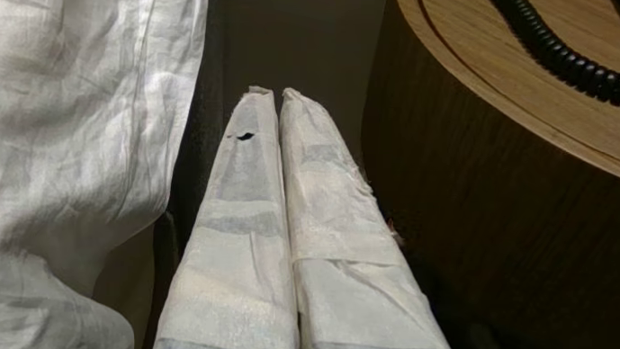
Query: What distance is point (301, 27) from the camera at? Reply in plain English.
Result: In camera coordinates, point (301, 27) has a depth of 76.9 centimeters.
Query: How much further from the camera does point (326, 2) appear to be than point (396, 29)? Reply in plain English.
Result: Subtracting the depth of point (396, 29) from that of point (326, 2) gives 33.6 centimeters.
Query: I want to know how far point (588, 67) is from point (7, 341). Reply in plain English.
Result: The estimated distance from point (7, 341) to point (588, 67) is 32.2 centimeters.
